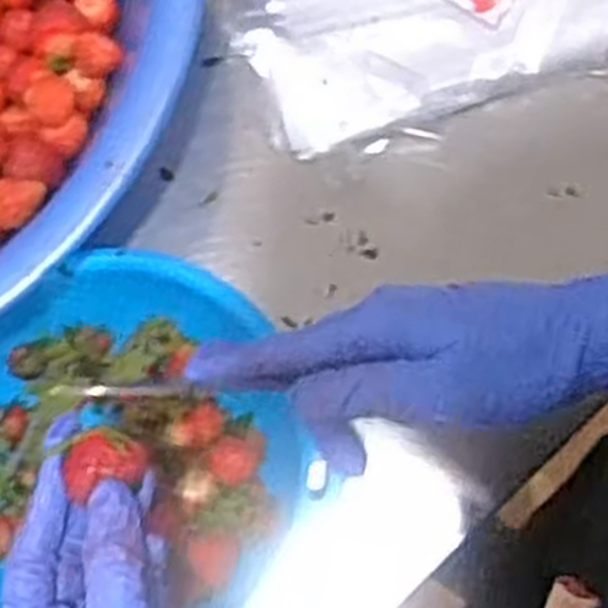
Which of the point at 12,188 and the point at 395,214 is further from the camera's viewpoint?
the point at 395,214

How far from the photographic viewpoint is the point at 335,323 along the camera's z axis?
41.1 centimetres

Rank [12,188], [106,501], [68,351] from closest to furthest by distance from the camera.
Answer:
[106,501] < [12,188] < [68,351]

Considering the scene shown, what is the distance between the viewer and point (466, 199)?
1.969 feet

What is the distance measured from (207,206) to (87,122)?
91 millimetres

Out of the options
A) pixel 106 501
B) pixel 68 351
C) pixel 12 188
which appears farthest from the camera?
pixel 68 351

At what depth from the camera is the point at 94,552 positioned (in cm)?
37.5

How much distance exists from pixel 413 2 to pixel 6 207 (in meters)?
0.24

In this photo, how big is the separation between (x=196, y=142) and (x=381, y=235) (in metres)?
0.11

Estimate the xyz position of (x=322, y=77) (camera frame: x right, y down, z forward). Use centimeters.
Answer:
(1.0, -12.0, 57.8)

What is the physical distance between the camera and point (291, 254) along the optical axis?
59.0 cm

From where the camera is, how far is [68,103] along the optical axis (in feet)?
1.72

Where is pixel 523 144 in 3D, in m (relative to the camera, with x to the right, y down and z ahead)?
(0.121, -0.089, 0.612)

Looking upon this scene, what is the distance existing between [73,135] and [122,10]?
0.255 ft

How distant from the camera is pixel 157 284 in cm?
52.5

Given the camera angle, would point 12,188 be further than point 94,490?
Yes

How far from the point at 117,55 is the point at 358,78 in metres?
0.13

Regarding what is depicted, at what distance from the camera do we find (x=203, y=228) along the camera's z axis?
1.956 ft

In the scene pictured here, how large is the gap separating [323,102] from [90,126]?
12.6 centimetres

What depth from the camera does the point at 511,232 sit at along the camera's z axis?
0.60m

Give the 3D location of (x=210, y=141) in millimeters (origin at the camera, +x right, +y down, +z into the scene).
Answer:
(-52, -90, 607)

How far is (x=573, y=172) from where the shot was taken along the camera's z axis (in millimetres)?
604

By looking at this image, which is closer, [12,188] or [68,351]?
[12,188]
